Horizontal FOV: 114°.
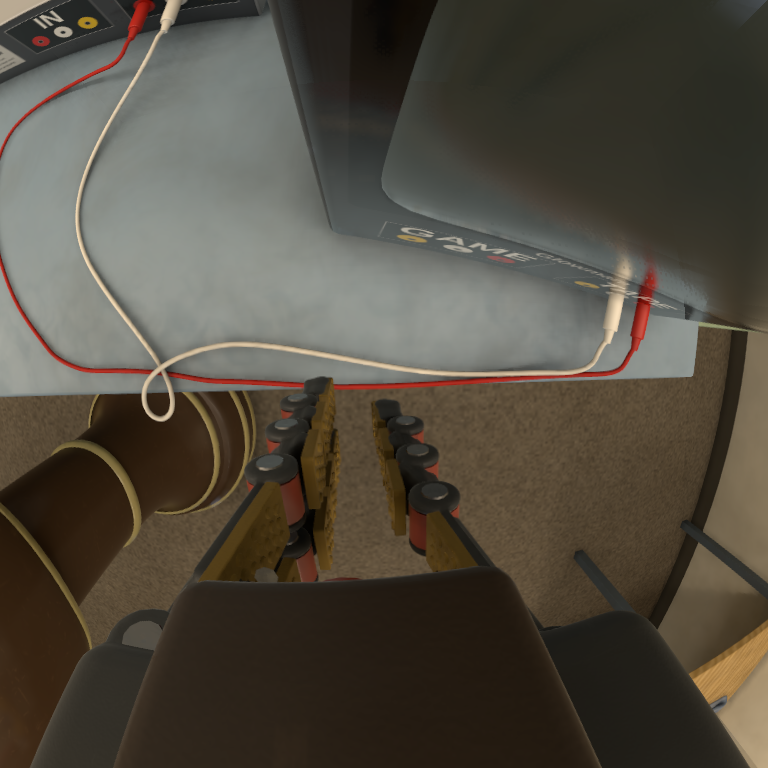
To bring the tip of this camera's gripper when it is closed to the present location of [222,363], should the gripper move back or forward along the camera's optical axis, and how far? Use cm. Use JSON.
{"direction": "forward", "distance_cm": 10.9}

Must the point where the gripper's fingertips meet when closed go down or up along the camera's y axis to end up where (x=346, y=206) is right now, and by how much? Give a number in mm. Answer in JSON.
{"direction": "up", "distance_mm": 106}

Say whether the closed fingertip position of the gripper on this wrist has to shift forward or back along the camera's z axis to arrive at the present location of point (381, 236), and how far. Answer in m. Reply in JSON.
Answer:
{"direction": "forward", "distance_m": 0.072}

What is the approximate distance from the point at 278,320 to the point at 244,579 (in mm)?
227

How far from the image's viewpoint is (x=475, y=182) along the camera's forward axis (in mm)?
92

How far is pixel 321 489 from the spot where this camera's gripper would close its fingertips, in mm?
58

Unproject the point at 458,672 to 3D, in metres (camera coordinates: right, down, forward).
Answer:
(0.005, 0.020, 0.021)

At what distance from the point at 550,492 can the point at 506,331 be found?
1242 millimetres

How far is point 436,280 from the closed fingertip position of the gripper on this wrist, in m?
0.156

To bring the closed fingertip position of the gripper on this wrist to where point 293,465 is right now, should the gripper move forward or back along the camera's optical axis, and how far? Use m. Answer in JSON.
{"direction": "back", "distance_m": 0.068}

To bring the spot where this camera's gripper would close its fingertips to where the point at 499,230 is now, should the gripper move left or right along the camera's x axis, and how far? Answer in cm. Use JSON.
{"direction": "right", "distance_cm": 5.8}

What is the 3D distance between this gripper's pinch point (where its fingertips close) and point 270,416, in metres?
1.050

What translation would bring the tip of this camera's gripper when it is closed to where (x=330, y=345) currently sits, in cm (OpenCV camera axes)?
(-2.7, -5.1, 11.4)

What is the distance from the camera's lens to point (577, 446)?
128.8cm

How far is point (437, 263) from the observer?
0.274 metres

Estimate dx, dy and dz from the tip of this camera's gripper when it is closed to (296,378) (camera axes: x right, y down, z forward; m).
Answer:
(-0.053, -0.027, 0.117)

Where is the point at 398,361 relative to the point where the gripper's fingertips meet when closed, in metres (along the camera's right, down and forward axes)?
(0.023, -0.040, 0.121)

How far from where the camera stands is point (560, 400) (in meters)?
1.237

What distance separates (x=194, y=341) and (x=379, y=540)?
1.190 meters

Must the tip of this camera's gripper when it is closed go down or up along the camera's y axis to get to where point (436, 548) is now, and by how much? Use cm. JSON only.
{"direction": "down", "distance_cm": 2.0}
